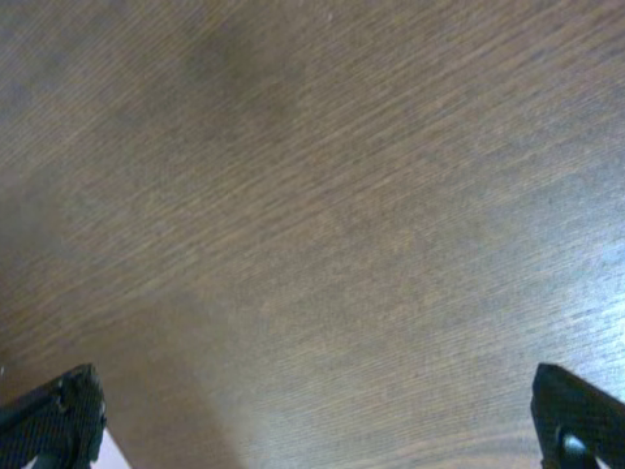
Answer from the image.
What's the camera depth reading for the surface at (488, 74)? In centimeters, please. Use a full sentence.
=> The surface at (488, 74) has a depth from the camera of 18.3 cm.
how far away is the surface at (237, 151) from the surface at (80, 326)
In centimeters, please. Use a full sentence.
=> The 3D distance between the surface at (80, 326) and the surface at (237, 151) comes to 16.5 cm.
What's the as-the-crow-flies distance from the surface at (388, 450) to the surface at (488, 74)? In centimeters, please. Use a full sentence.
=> The 3D distance between the surface at (388, 450) and the surface at (488, 74) comes to 20.8 cm.
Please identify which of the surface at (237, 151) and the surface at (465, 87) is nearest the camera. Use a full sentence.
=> Of the surface at (465, 87) and the surface at (237, 151), the one nearer the lens is the surface at (465, 87).
